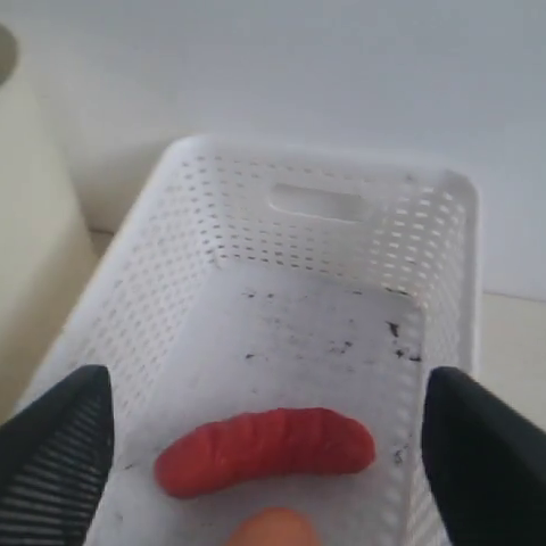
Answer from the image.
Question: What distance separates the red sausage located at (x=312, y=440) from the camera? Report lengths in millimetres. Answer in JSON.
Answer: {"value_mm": 237}

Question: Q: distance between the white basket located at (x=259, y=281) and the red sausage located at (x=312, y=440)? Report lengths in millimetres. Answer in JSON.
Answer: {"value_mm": 108}

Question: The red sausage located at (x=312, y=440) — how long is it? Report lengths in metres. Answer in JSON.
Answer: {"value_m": 0.094}

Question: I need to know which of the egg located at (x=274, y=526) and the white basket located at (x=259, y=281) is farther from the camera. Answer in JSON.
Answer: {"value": "white basket"}

